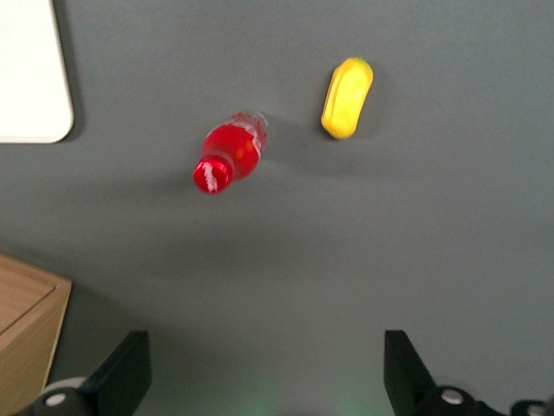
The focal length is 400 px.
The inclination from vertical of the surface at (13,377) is 1°.
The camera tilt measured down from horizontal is 69°.
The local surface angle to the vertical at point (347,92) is 77°.
